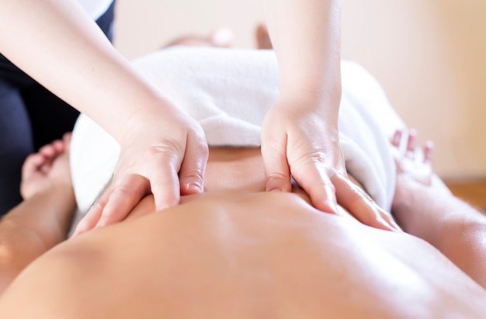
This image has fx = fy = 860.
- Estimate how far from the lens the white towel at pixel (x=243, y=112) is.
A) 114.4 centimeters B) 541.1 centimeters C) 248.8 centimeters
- A) 114.4 centimeters
